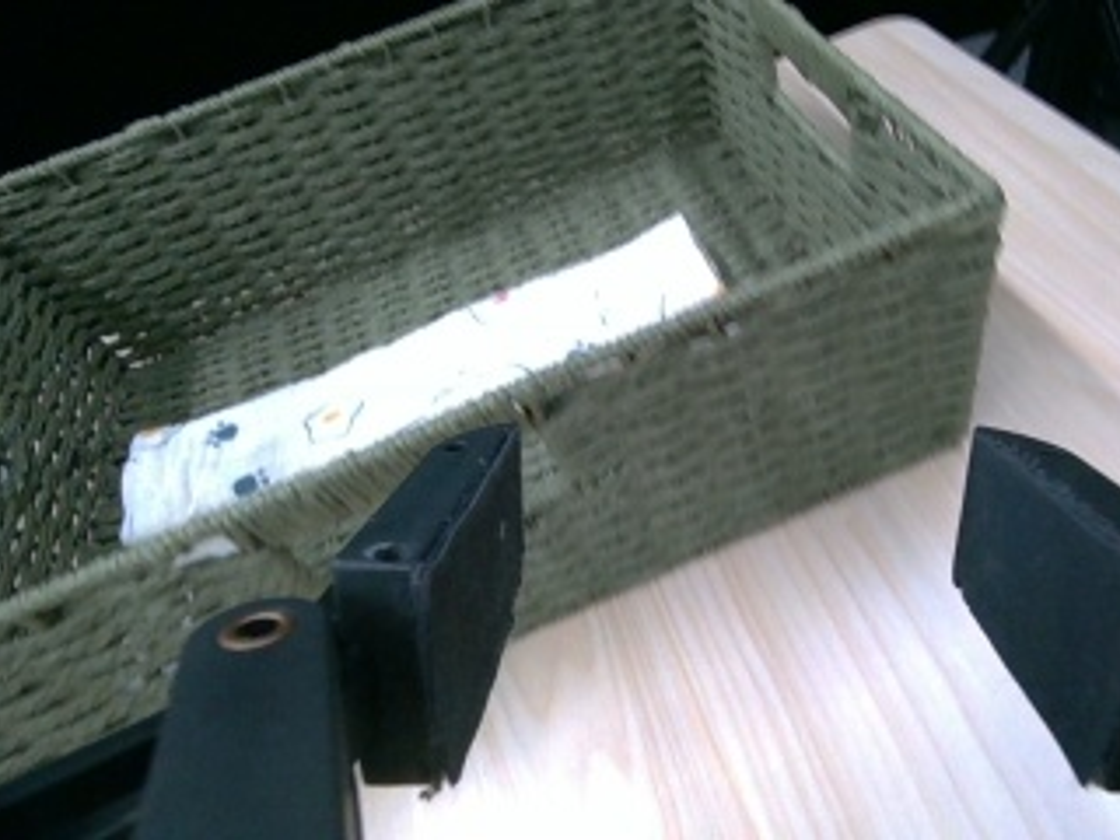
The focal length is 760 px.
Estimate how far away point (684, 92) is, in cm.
43.6
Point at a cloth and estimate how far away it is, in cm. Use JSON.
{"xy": [453, 376], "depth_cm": 35.1}
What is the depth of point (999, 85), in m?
0.455
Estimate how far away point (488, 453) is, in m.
0.091
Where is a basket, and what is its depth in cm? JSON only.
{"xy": [768, 404], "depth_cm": 25.0}
